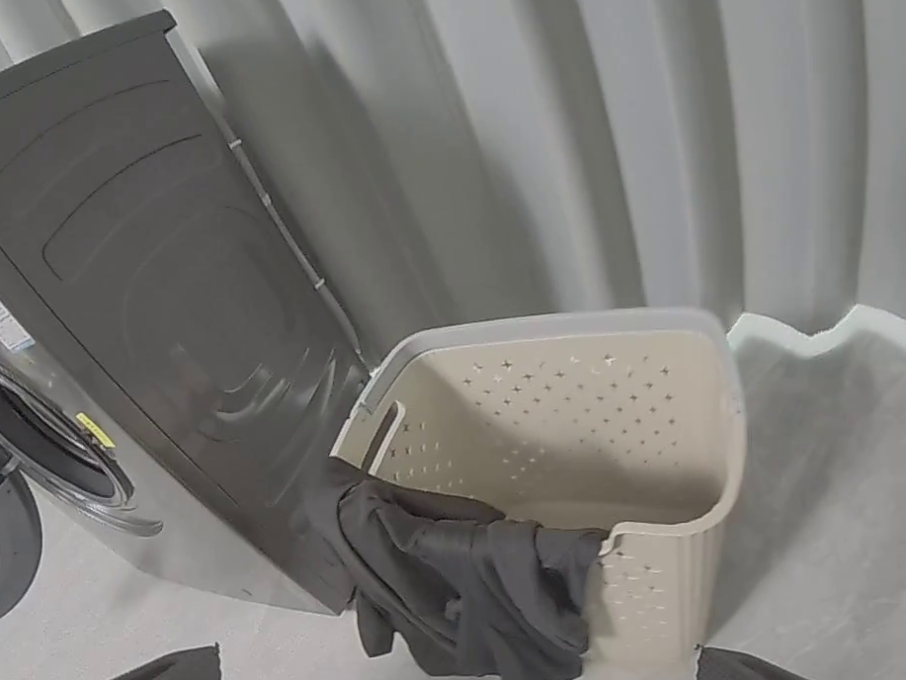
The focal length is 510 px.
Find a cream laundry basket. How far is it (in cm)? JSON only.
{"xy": [581, 420], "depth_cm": 64.9}
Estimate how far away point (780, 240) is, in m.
0.724
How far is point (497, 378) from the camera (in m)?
0.645
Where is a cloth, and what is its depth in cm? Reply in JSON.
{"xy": [482, 594], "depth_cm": 44.2}
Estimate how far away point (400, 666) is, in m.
0.707
